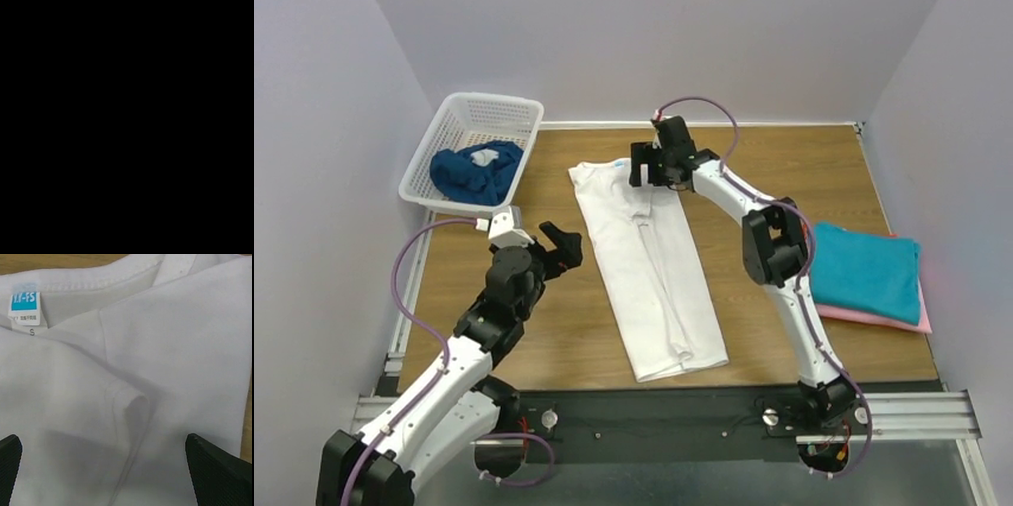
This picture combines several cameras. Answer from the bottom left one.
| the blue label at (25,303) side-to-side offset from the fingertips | 0.04 metres to the left. |
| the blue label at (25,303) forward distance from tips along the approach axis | 0.07 metres. |
